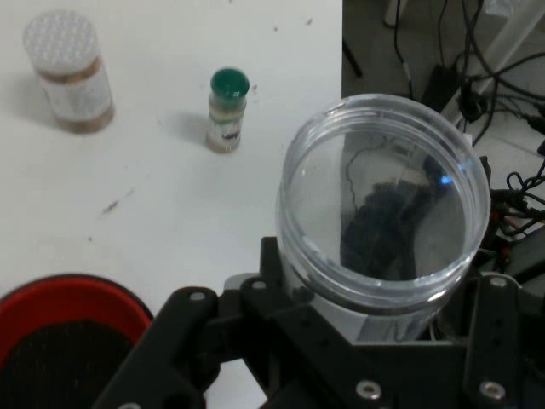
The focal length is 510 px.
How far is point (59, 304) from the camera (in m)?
0.447
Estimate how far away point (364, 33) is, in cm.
138.8
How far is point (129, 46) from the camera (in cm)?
61.2
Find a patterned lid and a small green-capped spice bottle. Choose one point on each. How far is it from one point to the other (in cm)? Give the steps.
Patterned lid: pixel (60, 38), depth: about 46.1 cm
Small green-capped spice bottle: pixel (230, 84), depth: about 48.7 cm
Offset across the image: about 15.2 cm
Depth offset = 48.7 - 46.1 = 2.6 cm
Total distance = sqrt(offset across the image^2 + depth offset^2) = sqrt(15.2^2 + 2.6^2) = 15.4 cm
